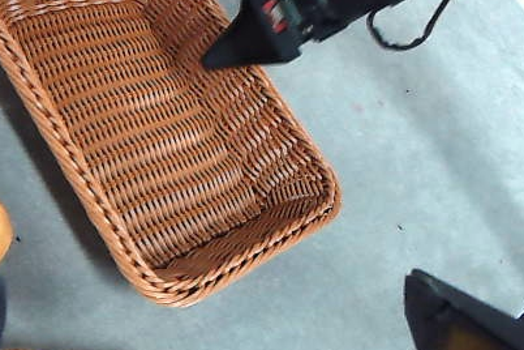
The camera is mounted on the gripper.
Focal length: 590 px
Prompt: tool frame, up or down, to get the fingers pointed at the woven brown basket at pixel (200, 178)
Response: down

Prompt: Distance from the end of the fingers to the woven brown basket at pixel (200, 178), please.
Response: 34.4 centimeters

